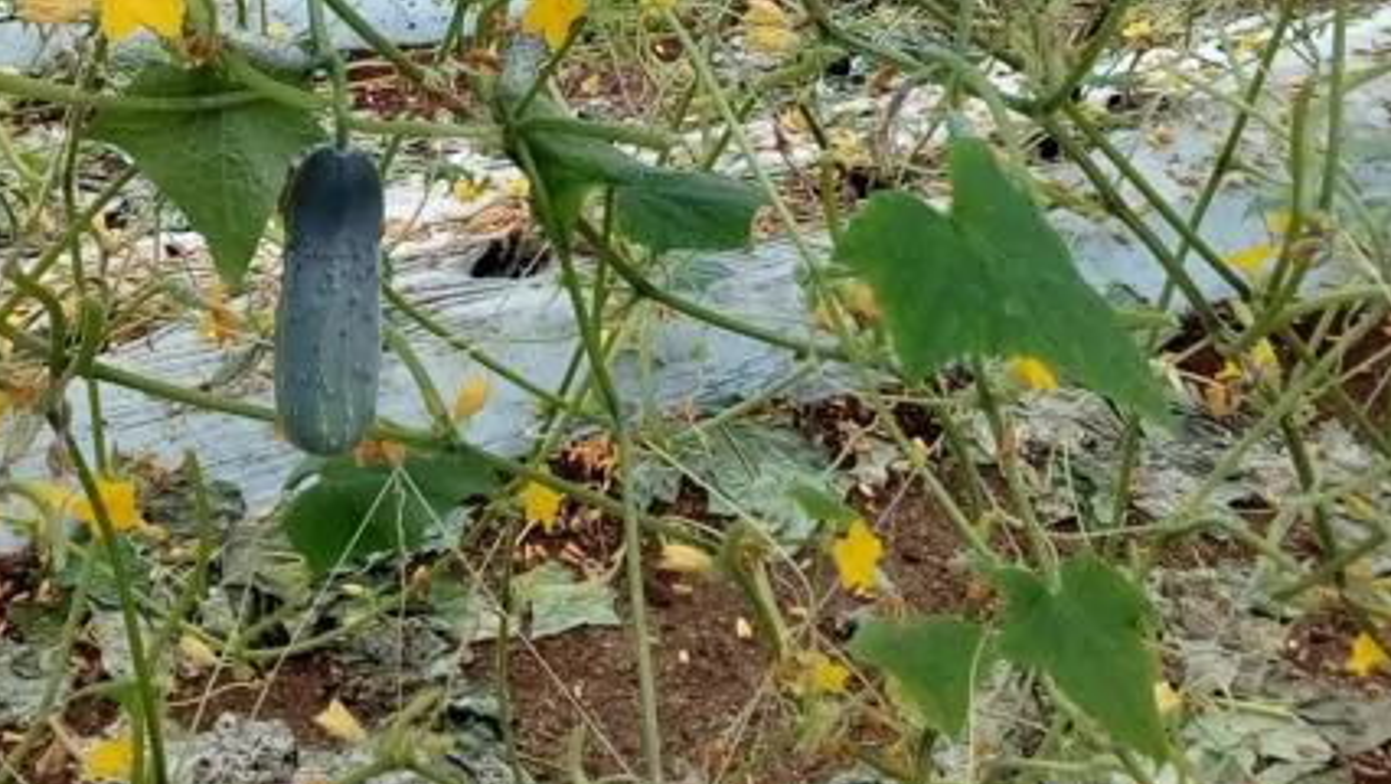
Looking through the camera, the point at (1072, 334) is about 113.6 centimetres away.
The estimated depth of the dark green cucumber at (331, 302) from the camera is 119.9 centimetres.
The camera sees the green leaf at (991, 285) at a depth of 114.5 centimetres.
